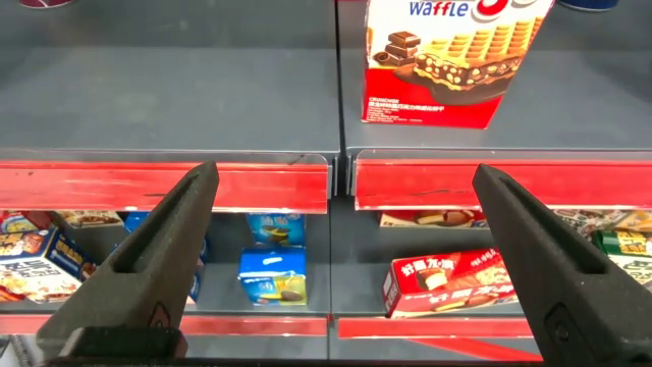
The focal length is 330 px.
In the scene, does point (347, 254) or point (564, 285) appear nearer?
point (564, 285)

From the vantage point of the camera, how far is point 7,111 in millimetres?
269

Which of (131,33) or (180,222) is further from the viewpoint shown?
(131,33)

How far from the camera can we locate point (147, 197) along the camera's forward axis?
0.820ft

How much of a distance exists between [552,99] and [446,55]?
13.2 centimetres

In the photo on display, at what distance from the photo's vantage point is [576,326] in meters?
0.073

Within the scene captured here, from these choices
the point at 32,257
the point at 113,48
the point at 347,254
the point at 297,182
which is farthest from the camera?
the point at 347,254

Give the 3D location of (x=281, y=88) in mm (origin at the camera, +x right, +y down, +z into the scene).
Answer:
(-37, -83, 287)

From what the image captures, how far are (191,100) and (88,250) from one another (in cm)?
52.1

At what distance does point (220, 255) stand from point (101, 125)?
41.3cm

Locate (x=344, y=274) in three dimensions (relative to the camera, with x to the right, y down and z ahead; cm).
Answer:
(3.8, 16.8, 61.1)

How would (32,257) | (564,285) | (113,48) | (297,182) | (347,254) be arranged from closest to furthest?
(564,285) < (297,182) < (113,48) < (32,257) < (347,254)

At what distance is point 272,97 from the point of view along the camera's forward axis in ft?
0.918

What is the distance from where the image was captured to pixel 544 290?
3.35 inches

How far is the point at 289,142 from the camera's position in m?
0.250

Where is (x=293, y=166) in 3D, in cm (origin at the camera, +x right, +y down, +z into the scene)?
(-2.2, -1.2, 24.0)

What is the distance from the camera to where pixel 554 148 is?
0.240 metres

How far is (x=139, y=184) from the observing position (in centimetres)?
24.4

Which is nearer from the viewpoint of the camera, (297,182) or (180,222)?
(180,222)

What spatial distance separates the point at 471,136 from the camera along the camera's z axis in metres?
0.249

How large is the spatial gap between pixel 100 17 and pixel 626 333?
474mm

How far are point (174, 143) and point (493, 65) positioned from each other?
22.9cm

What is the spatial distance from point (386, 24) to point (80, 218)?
0.684m
